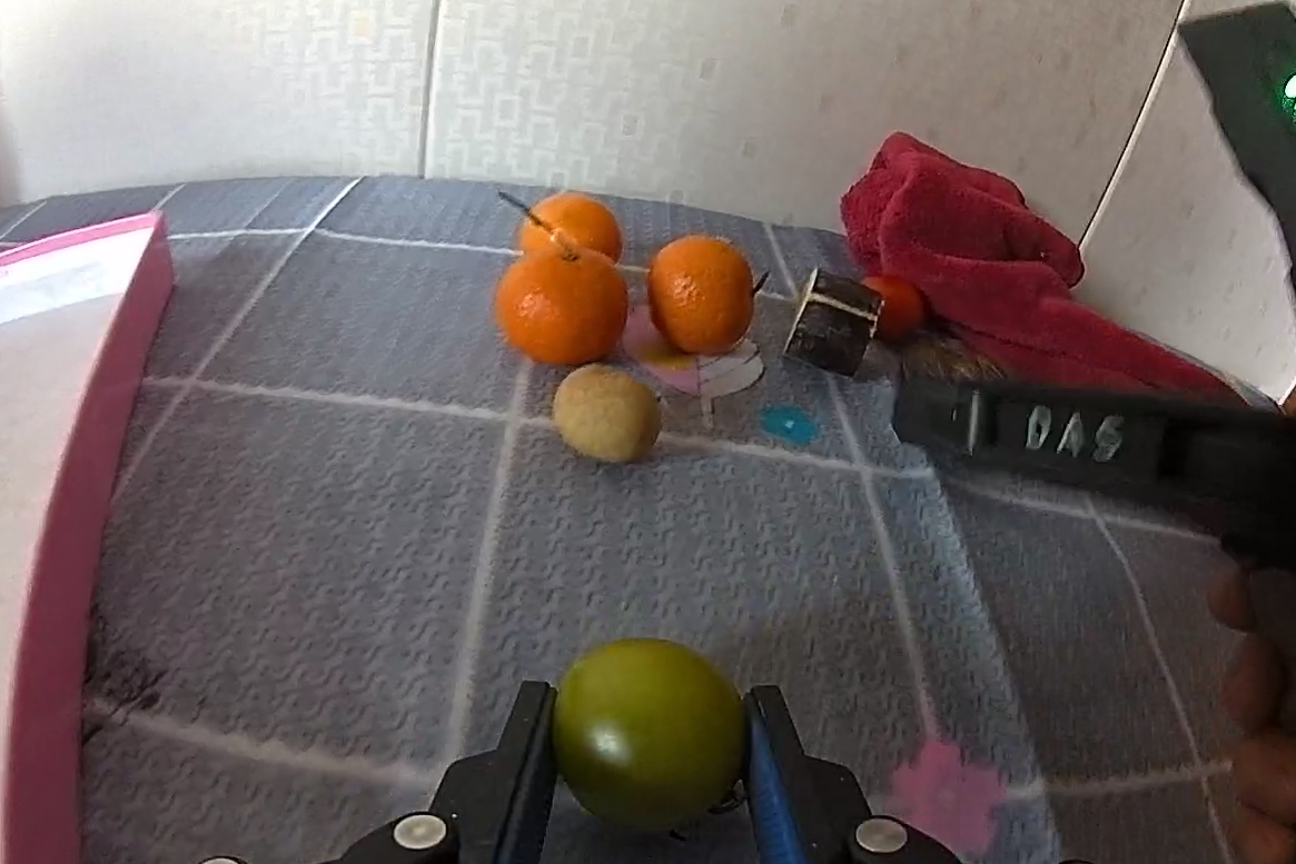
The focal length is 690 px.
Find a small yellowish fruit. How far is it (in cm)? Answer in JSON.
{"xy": [605, 413], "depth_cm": 17.0}
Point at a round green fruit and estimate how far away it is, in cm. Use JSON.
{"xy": [649, 728], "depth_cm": 10.0}
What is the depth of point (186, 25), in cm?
21.9
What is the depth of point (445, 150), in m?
0.30
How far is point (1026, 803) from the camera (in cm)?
13.4
